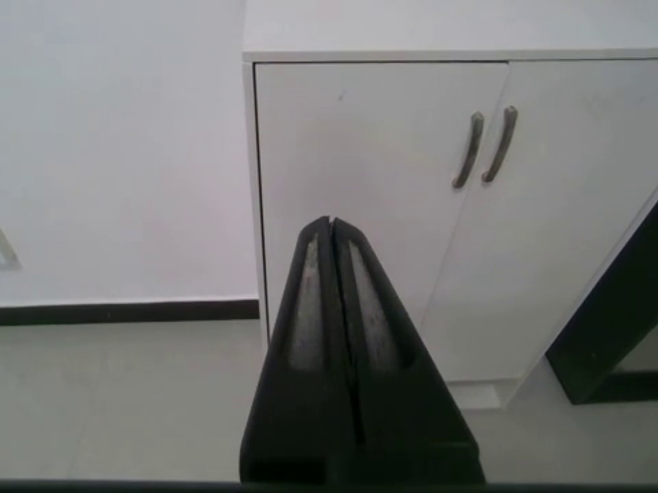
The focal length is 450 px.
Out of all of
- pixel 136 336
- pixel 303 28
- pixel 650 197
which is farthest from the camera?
pixel 136 336

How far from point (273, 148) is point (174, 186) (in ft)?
1.471

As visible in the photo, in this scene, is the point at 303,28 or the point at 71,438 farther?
the point at 71,438

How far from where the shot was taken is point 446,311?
0.753 m

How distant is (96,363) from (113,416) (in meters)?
0.151

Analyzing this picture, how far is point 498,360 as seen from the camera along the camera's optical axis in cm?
89.3

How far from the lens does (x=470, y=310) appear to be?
75.9cm

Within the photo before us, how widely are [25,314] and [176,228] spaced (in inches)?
19.74

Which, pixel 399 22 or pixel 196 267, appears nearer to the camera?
pixel 399 22

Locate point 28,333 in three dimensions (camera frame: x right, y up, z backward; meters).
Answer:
(-0.769, -0.223, -1.085)

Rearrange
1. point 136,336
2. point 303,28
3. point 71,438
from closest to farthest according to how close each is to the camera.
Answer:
point 303,28 < point 71,438 < point 136,336

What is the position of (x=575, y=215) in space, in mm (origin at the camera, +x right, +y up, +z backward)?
(331, 41, -633)

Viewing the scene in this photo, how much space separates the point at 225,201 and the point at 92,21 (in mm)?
383

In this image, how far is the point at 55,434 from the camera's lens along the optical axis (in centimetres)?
92.7

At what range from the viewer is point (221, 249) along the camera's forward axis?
3.266 feet

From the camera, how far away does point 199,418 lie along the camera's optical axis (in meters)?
0.978

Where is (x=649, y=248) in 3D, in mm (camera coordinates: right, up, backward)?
(572, -4, -847)

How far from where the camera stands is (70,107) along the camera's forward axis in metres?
0.737

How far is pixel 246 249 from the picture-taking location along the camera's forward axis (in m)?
0.995

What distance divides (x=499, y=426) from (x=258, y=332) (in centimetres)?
60.3

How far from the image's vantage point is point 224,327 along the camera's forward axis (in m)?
1.139

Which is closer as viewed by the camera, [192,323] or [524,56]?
[524,56]

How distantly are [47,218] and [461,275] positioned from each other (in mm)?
810
